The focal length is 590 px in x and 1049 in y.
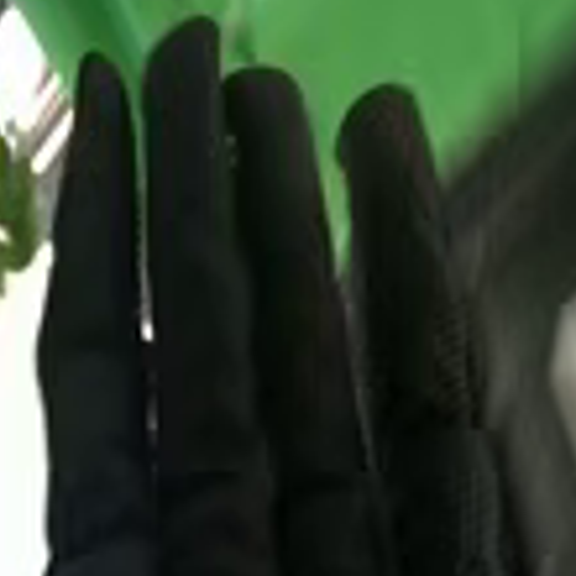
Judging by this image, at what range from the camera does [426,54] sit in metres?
1.427

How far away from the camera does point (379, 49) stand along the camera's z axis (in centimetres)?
142.2

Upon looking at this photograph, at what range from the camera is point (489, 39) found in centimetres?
142.3

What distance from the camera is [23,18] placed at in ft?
4.232

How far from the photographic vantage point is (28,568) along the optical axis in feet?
9.317

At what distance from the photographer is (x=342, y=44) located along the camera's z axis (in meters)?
1.417

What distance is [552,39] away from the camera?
4.688 feet

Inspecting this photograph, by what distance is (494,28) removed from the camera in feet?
4.647

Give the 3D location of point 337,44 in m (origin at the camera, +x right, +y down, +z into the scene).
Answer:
(0.114, -0.315, 1.416)

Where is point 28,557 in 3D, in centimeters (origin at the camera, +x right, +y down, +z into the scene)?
(-128.3, 75.0, 282.7)

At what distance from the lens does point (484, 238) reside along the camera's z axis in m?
2.603

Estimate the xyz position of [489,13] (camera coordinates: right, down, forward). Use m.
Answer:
(0.461, -0.352, 1.406)
